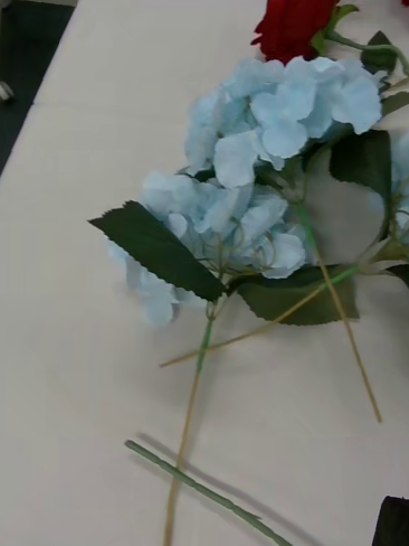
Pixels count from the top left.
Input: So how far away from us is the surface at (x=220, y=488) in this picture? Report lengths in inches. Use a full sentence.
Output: The estimated depth of the surface at (x=220, y=488) from the camera is 13.3 in.
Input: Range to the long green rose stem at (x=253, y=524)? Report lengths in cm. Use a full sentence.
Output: The estimated depth of the long green rose stem at (x=253, y=524) from the camera is 32.7 cm.
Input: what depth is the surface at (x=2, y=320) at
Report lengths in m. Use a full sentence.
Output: The distance from the camera to the surface at (x=2, y=320) is 0.415 m.
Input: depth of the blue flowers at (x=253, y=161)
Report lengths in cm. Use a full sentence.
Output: The blue flowers at (x=253, y=161) appears at a camera distance of 30.8 cm.
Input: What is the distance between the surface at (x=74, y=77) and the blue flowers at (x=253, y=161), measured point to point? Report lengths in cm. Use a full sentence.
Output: A straight line from the surface at (x=74, y=77) to the blue flowers at (x=253, y=161) would be 29.5 cm long.
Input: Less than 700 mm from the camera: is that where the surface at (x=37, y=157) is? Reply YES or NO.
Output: YES
